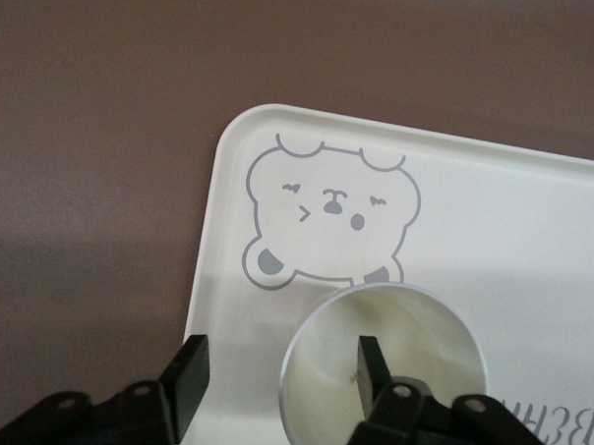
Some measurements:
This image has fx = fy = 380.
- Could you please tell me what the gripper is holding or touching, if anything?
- The gripper doesn't appear to be holding anything, although one finger is over the opening of the cup.
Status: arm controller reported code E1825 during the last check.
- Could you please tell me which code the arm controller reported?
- The arm controller reported code E1825.
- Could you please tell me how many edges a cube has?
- A cube has 12 edges.
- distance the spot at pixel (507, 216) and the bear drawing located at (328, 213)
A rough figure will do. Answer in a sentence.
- A straight line from the spot at pixel (507, 216) to the bear drawing located at (328, 213) would be 11 centimeters long.
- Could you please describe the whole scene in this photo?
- A white tray with rounded corners lies on a plain brown surface, with a grey upside-down cartoon bear and some grey lettering printed on it. A pale, empty-looking cup is at the tray, seen from above. Two black gripper fingers reach in from the bottom edge, one of them over the cup's opening.
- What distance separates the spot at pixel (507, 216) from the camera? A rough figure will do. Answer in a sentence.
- The spot at pixel (507, 216) has a depth from the camera of 23 centimeters.
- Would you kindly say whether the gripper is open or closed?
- It is open.
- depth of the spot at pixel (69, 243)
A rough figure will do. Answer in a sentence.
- The distance between the lens and the spot at pixel (69, 243) is 21 centimeters.
